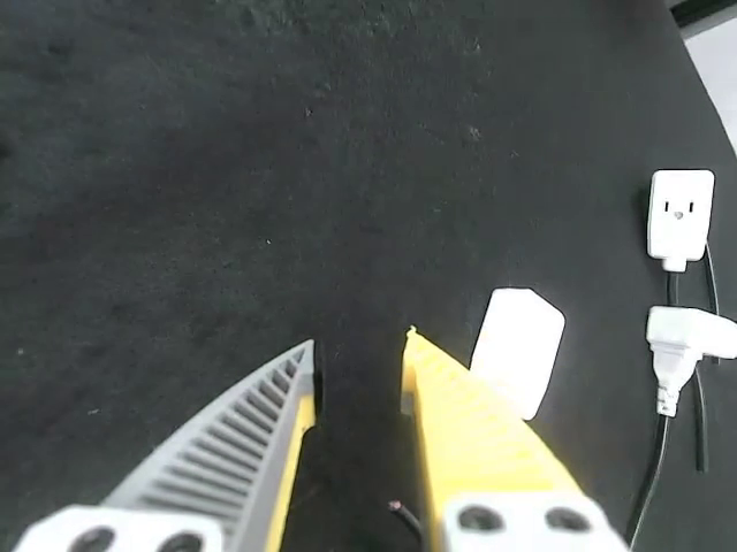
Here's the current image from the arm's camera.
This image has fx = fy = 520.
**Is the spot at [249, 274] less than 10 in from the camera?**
Yes.

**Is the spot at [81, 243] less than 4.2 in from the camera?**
No.

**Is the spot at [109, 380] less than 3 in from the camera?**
No.

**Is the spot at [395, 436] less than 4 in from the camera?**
No.

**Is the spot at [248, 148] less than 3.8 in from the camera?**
No.

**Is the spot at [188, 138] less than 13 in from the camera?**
Yes.

